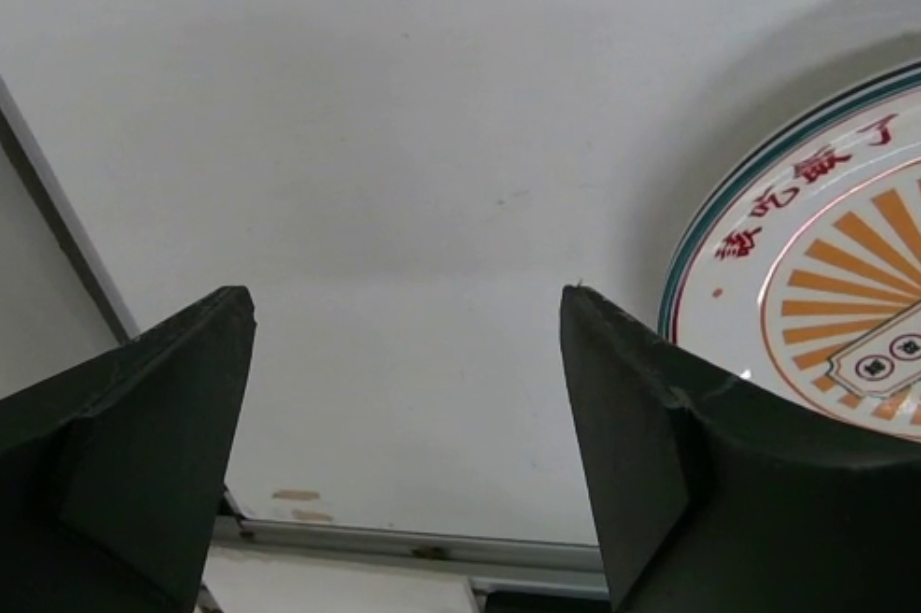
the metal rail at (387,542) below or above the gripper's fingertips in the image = below
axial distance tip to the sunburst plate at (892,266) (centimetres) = 5.8
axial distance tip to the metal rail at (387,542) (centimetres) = 4.0
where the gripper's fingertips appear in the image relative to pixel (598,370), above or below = above
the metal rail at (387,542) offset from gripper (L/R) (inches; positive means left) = 0.7
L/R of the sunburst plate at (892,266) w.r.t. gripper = right
